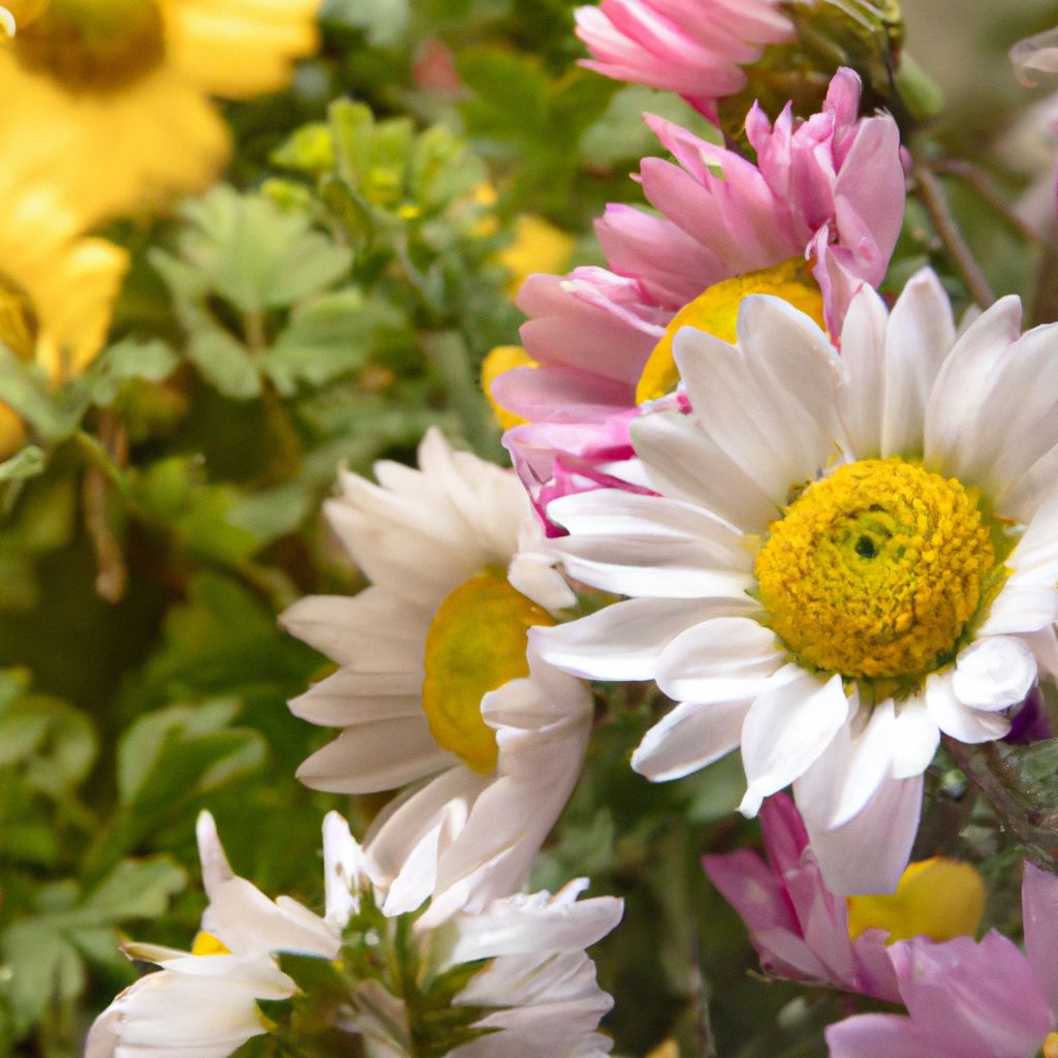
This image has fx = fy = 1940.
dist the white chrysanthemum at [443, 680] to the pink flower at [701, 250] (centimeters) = 4.3
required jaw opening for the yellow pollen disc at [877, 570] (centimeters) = 1.8
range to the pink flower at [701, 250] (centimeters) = 15.6
